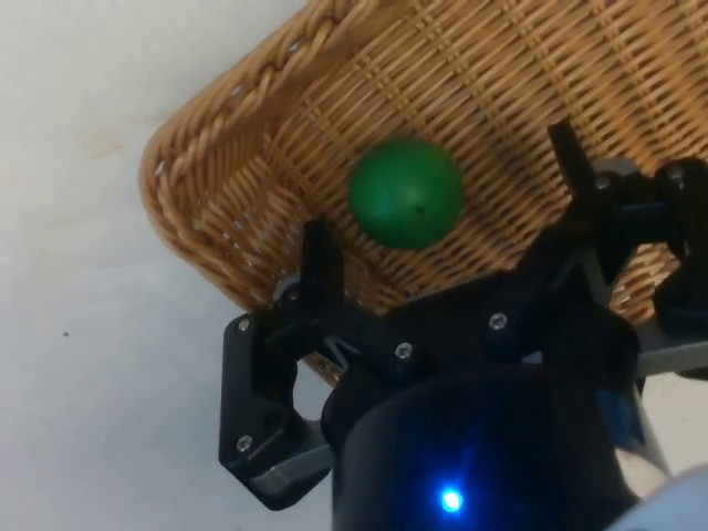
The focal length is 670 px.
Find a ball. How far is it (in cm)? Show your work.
Location: (406, 191)
Edges: (349, 193), (464, 193)
Span in pixels = 464 - 349 = 115 px
True span ~ 4.5 cm
Depth = focal length * true span / span in pixels = 670 * 4.5 / 115 = 26.2 cm
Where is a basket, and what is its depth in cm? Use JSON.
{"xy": [200, 199], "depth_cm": 25.0}
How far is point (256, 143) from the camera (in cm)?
27.1
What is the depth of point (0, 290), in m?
0.348
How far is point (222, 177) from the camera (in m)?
0.259
